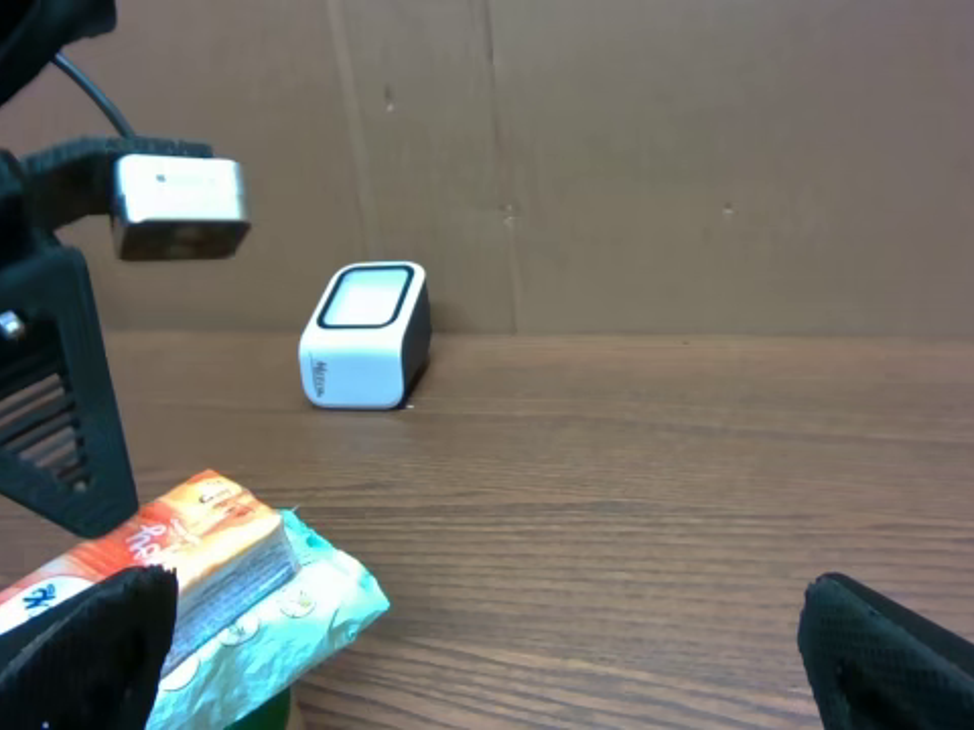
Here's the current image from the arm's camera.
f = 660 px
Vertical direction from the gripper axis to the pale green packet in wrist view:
down
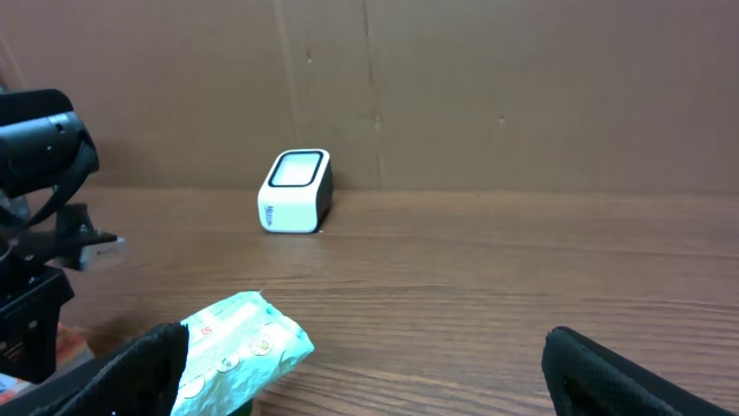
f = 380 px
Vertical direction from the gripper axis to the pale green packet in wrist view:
down
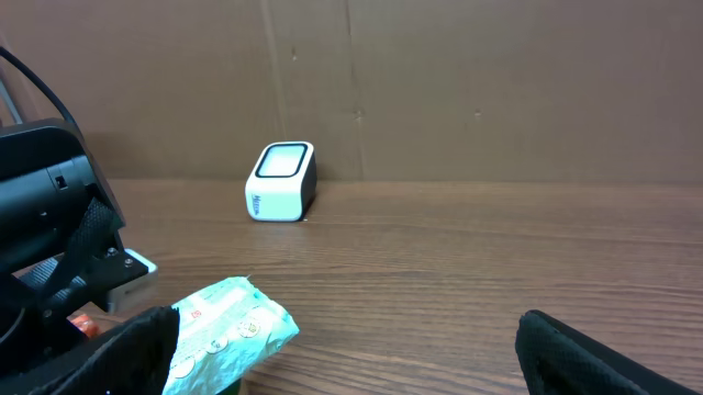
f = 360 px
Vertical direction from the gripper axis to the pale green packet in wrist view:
down
